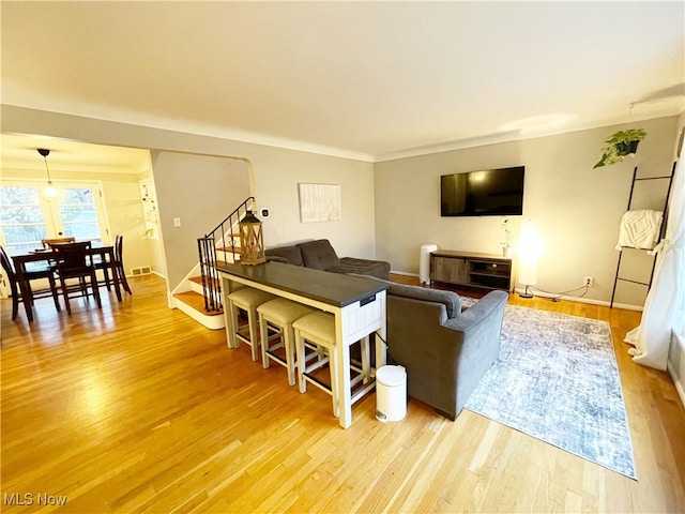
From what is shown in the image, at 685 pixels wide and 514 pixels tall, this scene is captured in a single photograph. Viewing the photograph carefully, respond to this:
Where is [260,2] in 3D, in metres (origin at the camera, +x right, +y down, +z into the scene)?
(-0.40, -1.23, 1.35)

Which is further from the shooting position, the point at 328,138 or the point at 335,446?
the point at 328,138

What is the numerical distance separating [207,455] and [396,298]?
1.53 metres

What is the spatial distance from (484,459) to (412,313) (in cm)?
91

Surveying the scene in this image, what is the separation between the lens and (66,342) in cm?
318

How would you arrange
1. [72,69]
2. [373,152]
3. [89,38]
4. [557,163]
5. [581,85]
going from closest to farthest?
[89,38]
[72,69]
[581,85]
[557,163]
[373,152]

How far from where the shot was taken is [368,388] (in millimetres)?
2170

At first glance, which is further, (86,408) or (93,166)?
(93,166)

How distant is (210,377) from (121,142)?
8.04ft

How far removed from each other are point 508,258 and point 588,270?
0.97 meters

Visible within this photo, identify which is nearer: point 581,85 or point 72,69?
point 72,69

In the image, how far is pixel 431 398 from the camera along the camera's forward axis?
1.97m

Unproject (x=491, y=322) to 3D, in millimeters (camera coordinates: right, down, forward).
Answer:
(1143, 504, 2146)

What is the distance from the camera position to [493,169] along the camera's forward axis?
4.34m

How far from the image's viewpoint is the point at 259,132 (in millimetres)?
3666

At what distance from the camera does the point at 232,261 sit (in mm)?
3748

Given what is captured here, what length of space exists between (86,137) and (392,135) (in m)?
3.48

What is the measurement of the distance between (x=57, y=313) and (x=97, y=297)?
49 cm

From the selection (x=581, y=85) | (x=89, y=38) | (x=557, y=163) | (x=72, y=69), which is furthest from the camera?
(x=557, y=163)

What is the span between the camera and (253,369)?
2.58 metres

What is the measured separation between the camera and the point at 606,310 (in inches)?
145

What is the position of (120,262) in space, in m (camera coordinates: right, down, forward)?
(-3.86, 0.10, 4.87)

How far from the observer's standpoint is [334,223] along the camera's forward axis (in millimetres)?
5211
